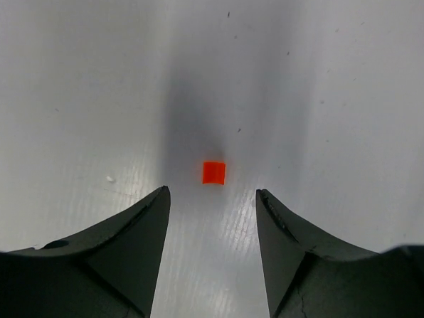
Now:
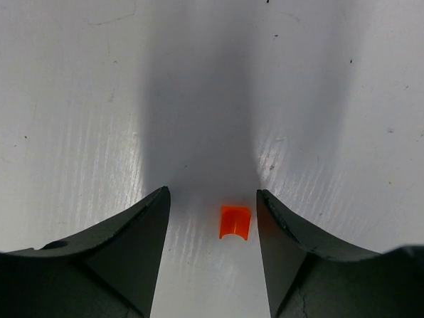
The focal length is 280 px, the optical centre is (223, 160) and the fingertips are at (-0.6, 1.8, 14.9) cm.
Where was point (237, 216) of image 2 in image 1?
[216, 169]
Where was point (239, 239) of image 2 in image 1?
[218, 185]
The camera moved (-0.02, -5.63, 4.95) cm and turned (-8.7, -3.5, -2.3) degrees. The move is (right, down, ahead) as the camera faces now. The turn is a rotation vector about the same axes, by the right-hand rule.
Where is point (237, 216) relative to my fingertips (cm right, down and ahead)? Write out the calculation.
Match in image 1: (216, 169)
Lens distortion: small
With the camera's turn undone = (216, 169) rotated by (8.7, 3.5, 2.3) degrees = (234, 126)
Shift in y = 126 − 216 = -90 px
Pixels from centre = 126 − 160 = -34 px
Depth = (focal length × move down − pixels from centre × move ahead) ÷ shift = (280 × (-5.63) − (-34) × 4.95) ÷ (-90) = (-1576.4 − (-168.3)) ÷ (-90) = -1408.1 ÷ (-90) = 15.6 cm
Right of the camera = (x − centre x) × depth ÷ focal length = (237 − 223) × 15.6 ÷ 280 = 0.8 cm
Down from the camera = (y − centre y) × depth ÷ focal length = (216 − 160) × 15.6 ÷ 280 = 3.1 cm
From the fingertips = (right, down, depth) − fingertips = (0.8, 3.1, 15.6) − (-0.6, 1.8, 14.9) = (1.4, 1.3, 0.7) cm
Would closing now pinch that exact spot? maybe
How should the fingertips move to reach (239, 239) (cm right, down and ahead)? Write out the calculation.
Match in image 1: (218, 185)
Lens distortion: small
With the camera's turn undone = (218, 185) rotated by (8.7, 3.5, 2.3) degrees = (235, 143)
Shift in y = 143 − 239 = -96 px
Pixels from centre = 143 − 160 = -17 px
Depth = (focal length × move down − pixels from centre × move ahead) ÷ shift = (280 × (-5.63) − (-17) × 4.95) ÷ (-96) = (-1576.4 − (-84.15)) ÷ (-96) = -1492.25 ÷ (-96) = 15.5 cm
Right of the camera = (x − centre x) × depth ÷ focal length = (239 − 223) × 15.5 ÷ 280 = 0.9 cm
Down from the camera = (y − centre y) × depth ÷ focal length = (239 − 160) × 15.5 ÷ 280 = 4.4 cm
From the fingertips = (right, down, depth) − fingertips = (0.9, 4.4, 15.5) − (-0.6, 1.8, 14.9) = (1.5, 2.6, 0.6) cm
Would closing now pinch that exact spot? no
